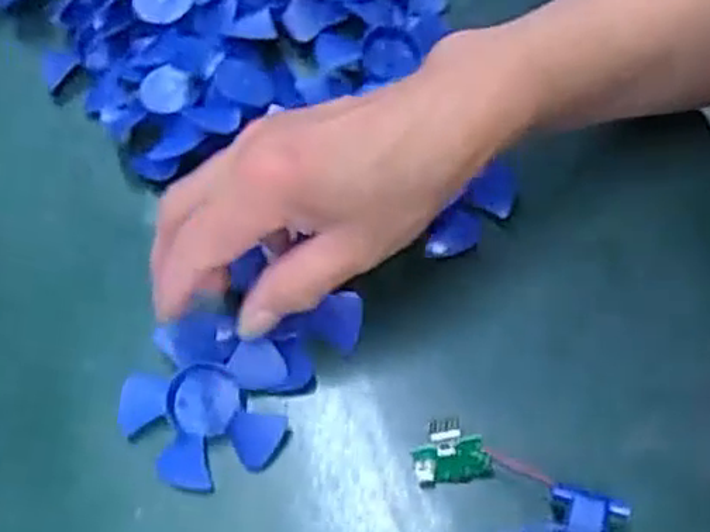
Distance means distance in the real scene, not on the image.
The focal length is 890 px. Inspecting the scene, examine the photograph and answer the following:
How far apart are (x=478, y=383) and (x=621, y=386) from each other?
6.4 centimetres

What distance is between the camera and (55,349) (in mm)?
413

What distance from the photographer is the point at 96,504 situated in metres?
0.376

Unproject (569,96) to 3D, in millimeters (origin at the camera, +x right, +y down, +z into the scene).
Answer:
(87, -69, 359)

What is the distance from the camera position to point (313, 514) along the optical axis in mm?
377

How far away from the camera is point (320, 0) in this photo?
0.462 m

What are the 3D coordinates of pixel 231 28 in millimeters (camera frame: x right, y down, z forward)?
(-63, -121, 457)

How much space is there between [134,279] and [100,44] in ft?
0.431

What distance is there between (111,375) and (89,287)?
4.6 centimetres

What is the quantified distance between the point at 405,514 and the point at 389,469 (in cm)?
2.0

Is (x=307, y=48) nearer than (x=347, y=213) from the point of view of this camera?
No

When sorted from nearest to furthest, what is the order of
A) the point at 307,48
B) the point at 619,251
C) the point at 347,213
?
the point at 347,213, the point at 619,251, the point at 307,48

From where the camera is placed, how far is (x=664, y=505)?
0.367 metres

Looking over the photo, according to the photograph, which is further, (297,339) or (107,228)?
(107,228)

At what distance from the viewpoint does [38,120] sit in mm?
464

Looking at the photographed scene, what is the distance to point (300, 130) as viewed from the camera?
0.331 metres

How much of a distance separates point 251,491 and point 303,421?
38 millimetres

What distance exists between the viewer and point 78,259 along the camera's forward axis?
0.433 metres

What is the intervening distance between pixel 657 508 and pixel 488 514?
0.229 feet

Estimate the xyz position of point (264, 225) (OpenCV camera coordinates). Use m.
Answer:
(-0.034, -0.015, 0.332)

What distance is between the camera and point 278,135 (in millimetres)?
330

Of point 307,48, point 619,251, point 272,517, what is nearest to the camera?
point 272,517

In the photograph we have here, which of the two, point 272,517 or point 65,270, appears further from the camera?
point 65,270
